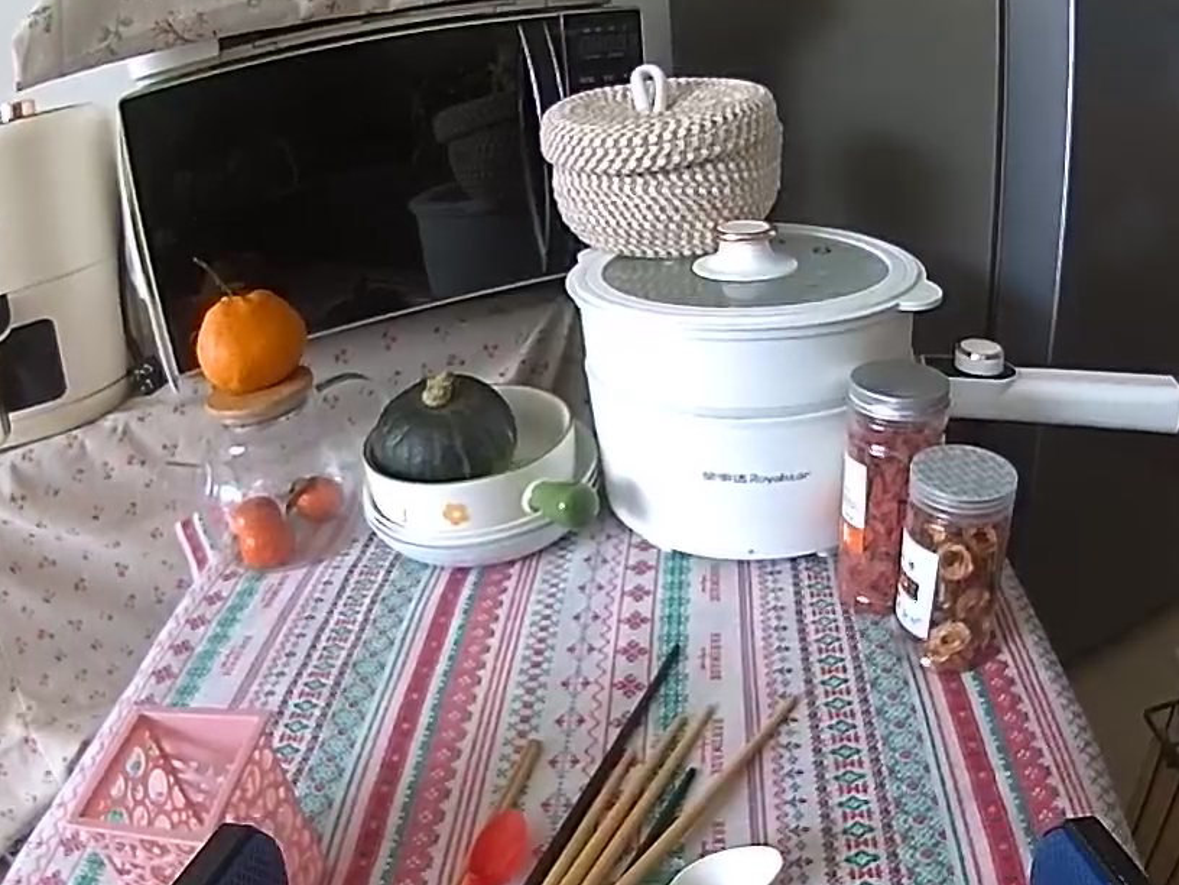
If the arm was aimed at the white spoon at (718, 884) but stopped at the red spoon at (502, 852), on which side of its target did it miss, right or left?
1: right
2: left
2: left
If the white spoon at (718, 884) is towed to the right on screen, is it being pulled toward the red spoon at (502, 852)?
1: no
2: yes
1: no
Which would a lidar pulse from the camera bounce back from later: the white spoon at (718, 884) or the dark green squash at (445, 427)?
1: the dark green squash
2: the white spoon
1: the dark green squash
